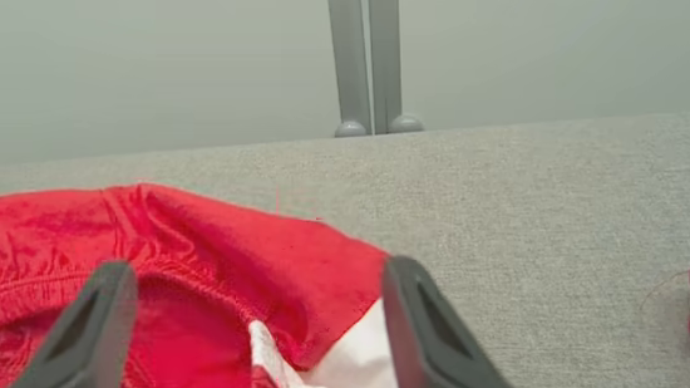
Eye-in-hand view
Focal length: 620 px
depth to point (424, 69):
29.4 inches
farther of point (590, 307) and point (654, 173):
Point (654, 173)
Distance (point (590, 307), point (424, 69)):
19.4 inches
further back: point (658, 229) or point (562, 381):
Point (658, 229)
